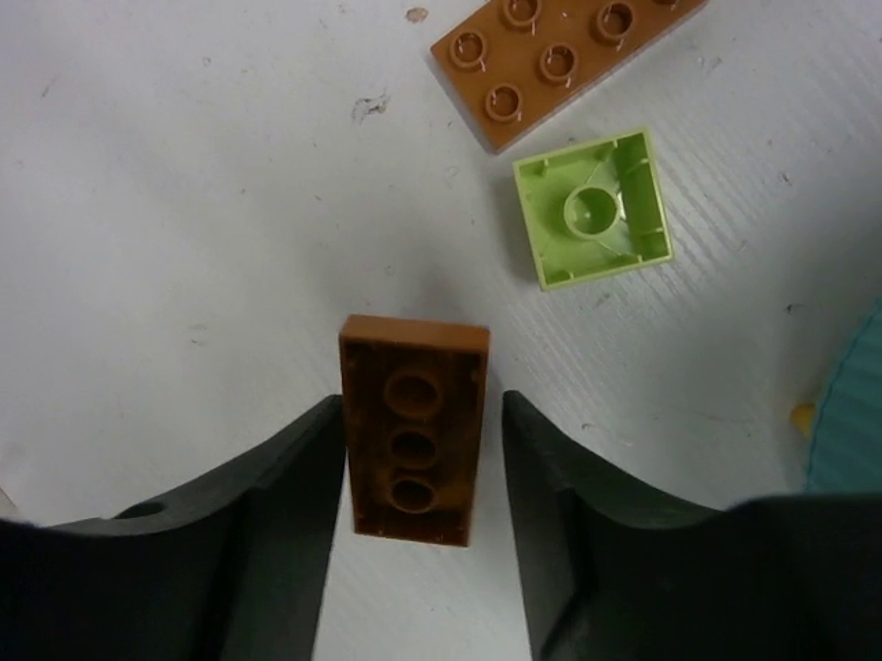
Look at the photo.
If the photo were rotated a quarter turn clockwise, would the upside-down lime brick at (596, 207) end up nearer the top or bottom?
bottom
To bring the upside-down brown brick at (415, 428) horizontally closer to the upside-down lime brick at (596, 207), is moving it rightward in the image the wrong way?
no
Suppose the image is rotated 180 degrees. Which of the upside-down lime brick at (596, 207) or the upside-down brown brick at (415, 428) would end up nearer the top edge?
the upside-down brown brick
